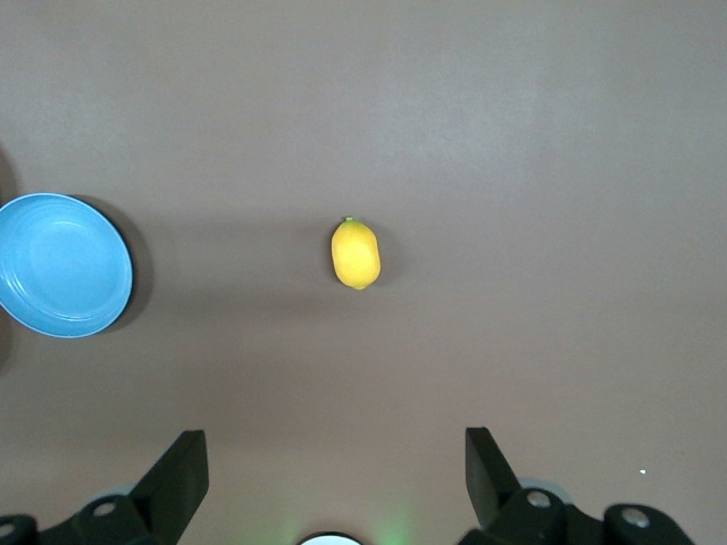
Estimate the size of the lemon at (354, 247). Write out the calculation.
Actual size ≈ 9.3 cm
Opposite edges: (349, 217), (361, 288)
Size in pixels = √((361 − 349)² + (288 − 217)²) = 72 px
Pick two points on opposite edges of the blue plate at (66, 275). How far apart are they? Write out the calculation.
Actual size ≈ 19.6 cm
Opposite edges: (66, 195), (66, 337)
Size in pixels = 337 − 195 = 142 px
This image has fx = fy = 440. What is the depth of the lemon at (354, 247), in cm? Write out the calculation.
Depth = focal length × actual size ÷ size in pixels = 440 × 9.3 ÷ 72 = 56.8 cm
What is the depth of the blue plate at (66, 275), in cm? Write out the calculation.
Depth = focal length × actual size ÷ size in pixels = 440 × 19.6 ÷ 142 = 60.7 cm
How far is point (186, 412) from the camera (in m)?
0.66
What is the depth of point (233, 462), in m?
0.68
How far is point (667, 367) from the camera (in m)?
0.63
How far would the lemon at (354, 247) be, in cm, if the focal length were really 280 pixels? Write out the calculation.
Depth = focal length × actual size ÷ size in pixels = 280 × 9.3 ÷ 72 = 36.2 cm
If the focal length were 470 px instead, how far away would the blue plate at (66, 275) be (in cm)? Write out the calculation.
Depth = focal length × actual size ÷ size in pixels = 470 × 19.6 ÷ 142 = 64.9 cm
